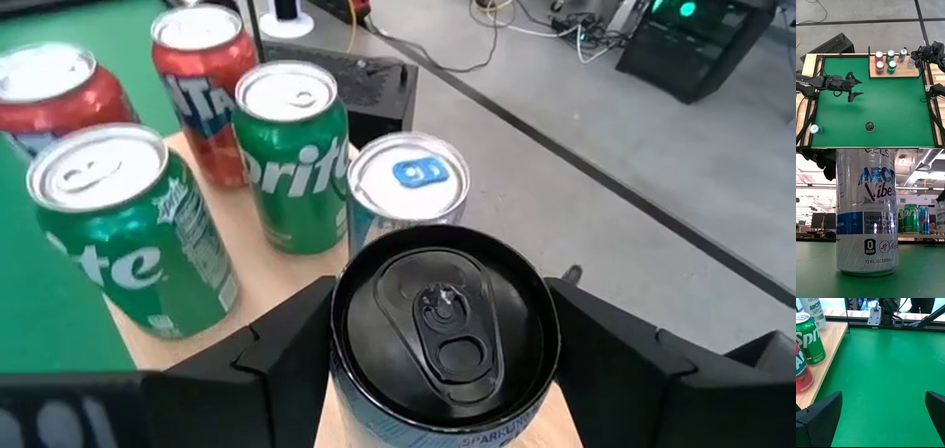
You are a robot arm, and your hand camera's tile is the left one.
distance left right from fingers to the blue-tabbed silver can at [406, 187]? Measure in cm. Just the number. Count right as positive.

-0.9

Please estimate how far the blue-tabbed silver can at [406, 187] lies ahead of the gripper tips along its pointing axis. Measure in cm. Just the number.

6.7

